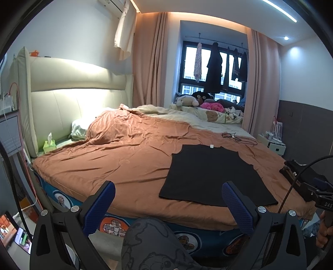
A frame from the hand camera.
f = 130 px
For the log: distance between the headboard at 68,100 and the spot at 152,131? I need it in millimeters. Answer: 749mm
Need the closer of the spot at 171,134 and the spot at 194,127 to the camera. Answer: the spot at 171,134
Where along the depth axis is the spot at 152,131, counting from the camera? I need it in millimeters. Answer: 1071mm
